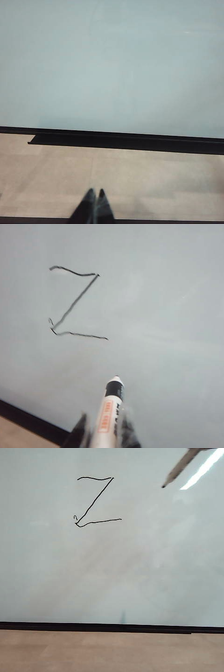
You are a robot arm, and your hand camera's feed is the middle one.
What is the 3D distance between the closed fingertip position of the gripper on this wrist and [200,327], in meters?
0.22

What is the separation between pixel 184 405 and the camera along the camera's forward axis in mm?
321

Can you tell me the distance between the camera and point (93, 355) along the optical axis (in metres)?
0.38

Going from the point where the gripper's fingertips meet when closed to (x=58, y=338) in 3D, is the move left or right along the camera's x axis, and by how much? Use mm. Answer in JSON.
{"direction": "left", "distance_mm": 97}

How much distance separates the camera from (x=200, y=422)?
0.32 m

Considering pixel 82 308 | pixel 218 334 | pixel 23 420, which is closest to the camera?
pixel 218 334

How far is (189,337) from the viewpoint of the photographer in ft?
0.93

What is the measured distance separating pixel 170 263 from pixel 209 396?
194 mm

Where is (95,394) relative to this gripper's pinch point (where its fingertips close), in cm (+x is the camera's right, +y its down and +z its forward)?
(-2.8, 7.6, 31.1)

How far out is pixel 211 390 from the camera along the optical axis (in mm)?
292

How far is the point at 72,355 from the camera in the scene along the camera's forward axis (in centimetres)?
40.3

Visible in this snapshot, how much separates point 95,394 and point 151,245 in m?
0.28

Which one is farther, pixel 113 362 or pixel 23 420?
pixel 23 420

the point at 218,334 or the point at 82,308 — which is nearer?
the point at 218,334

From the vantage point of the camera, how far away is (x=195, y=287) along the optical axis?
26.6cm

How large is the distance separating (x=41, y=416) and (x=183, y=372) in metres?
0.37

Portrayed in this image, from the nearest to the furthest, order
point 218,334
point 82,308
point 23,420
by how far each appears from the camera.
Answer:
point 218,334, point 82,308, point 23,420

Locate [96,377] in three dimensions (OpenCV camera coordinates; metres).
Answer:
(-0.028, 0.076, 0.391)

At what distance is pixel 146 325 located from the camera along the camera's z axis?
1.013 feet

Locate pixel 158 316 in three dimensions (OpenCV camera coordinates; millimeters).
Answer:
(66, -27, 296)

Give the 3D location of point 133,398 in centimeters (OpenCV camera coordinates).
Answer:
(3.8, 10.9, 36.6)

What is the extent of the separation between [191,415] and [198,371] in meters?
0.08

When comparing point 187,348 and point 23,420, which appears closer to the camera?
point 187,348

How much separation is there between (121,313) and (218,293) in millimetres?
137

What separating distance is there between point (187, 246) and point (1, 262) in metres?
0.34

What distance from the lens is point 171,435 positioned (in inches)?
13.90

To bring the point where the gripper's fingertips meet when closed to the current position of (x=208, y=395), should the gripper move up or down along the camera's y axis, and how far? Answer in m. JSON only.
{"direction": "down", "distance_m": 0.048}
